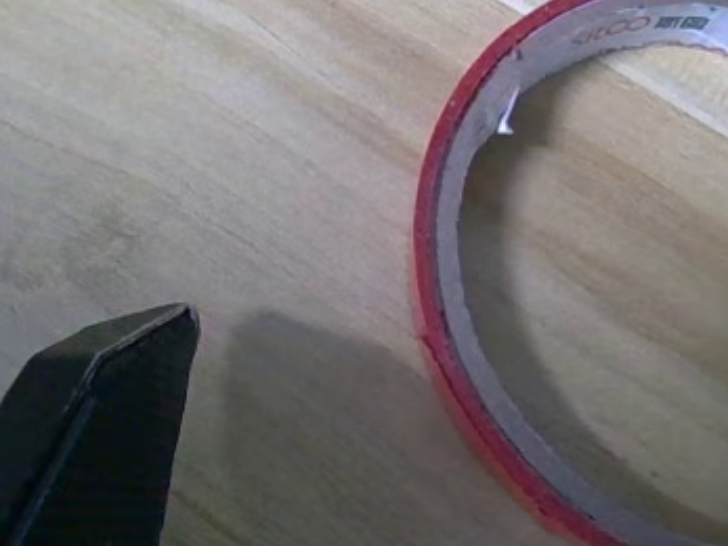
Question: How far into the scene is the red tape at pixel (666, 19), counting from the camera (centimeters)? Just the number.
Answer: 12.7

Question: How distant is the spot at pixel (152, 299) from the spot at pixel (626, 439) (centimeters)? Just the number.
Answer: 6.8

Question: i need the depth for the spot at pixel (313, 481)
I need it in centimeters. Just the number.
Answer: 10.8

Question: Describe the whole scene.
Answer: A close-up view looks down on a pale brown wooden surface. On the right is a thin roll of red tape with a pale inner core, partly cut off by the edge of the photo. A dark, pointed gripper finger appears at the lower left, and soft shadows fall across the wood.

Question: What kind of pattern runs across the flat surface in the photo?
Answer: Wood grain

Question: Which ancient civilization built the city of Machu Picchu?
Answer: The Inca

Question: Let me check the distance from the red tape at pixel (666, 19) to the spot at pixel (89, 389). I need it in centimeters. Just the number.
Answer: 10.3

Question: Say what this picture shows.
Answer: A roll of red tape rests on a light wooden surface, with a black gripper finger reaching in from the lower left.

